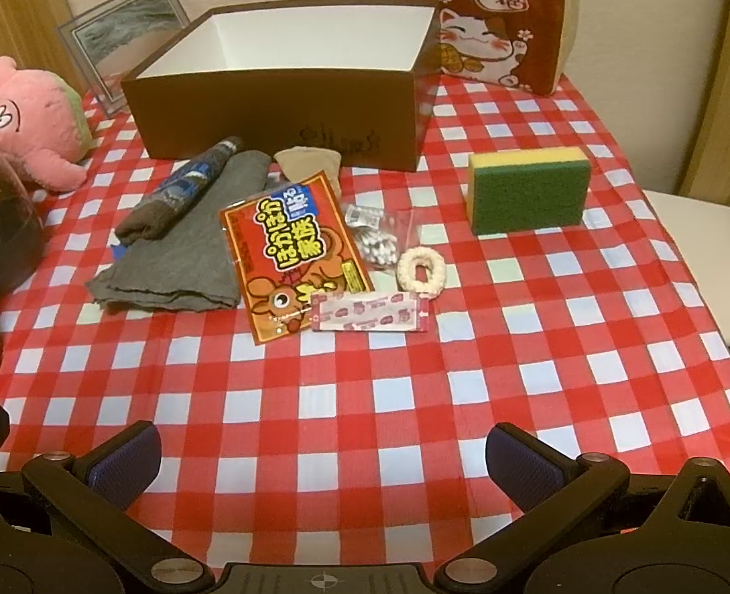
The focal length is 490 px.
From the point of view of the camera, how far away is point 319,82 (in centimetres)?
46.1

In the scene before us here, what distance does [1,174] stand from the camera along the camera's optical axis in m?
0.41

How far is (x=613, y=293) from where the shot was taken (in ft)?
1.30

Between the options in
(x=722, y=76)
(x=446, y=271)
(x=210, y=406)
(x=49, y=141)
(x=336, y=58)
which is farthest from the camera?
(x=722, y=76)

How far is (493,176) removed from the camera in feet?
1.35

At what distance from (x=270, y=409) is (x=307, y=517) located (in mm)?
88

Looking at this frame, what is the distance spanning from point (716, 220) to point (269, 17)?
991 millimetres

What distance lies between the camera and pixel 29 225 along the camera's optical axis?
1.505 ft

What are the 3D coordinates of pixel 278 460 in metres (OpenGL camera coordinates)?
(-0.058, -0.111, -0.326)

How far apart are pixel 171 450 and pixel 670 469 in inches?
14.15

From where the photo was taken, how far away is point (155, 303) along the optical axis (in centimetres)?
41.1

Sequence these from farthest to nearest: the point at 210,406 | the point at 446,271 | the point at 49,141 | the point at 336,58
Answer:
the point at 336,58 → the point at 49,141 → the point at 446,271 → the point at 210,406

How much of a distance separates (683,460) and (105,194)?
653 millimetres

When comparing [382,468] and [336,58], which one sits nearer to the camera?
[382,468]

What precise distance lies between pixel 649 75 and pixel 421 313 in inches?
35.15

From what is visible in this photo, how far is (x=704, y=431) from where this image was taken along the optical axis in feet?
0.99

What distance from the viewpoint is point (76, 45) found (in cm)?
60.5

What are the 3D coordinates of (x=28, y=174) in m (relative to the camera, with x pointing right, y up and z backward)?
(-0.428, 0.161, -0.525)

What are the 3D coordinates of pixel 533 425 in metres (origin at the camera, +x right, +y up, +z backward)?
(0.118, -0.089, -0.329)

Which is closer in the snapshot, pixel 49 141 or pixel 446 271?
pixel 446 271

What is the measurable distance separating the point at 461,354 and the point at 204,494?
213 mm

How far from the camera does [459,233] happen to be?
0.46m
